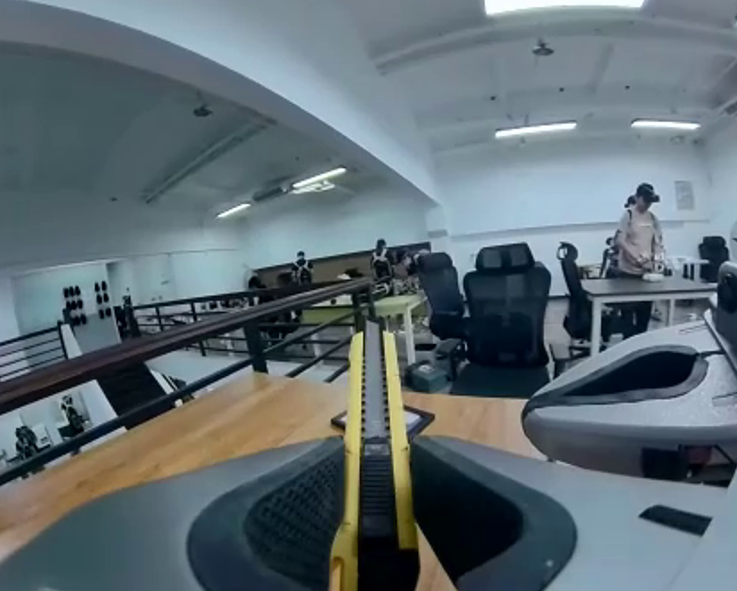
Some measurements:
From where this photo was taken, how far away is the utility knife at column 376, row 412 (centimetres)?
Approximately 11.0cm.
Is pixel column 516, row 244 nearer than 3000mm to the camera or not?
Yes.
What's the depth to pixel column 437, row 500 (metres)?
Approximately 0.076m.
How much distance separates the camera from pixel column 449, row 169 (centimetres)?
Approximately 489.9cm.
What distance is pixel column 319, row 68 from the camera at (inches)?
Approximately 67.4in.
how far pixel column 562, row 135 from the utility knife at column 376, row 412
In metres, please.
Approximately 5.899m.
